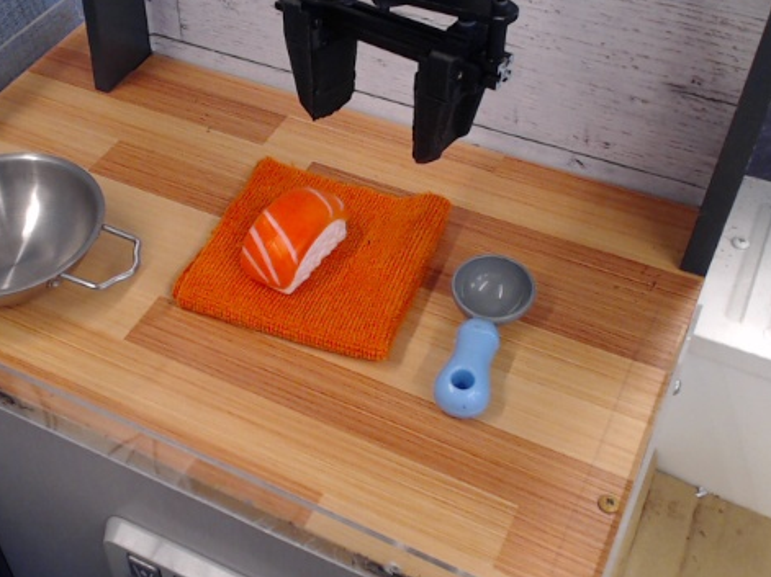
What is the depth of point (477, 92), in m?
0.37
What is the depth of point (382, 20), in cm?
36.6
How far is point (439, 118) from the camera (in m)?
0.36
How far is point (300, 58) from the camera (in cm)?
38.8
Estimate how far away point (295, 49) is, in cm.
38.7
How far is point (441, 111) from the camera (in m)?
0.35
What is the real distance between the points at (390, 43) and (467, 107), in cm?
3.9
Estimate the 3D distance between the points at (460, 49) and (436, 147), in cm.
4.1
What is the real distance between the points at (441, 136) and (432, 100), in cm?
1.6
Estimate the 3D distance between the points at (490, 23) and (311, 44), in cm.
7.8
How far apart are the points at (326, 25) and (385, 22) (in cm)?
2.7
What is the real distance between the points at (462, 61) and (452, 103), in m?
0.02
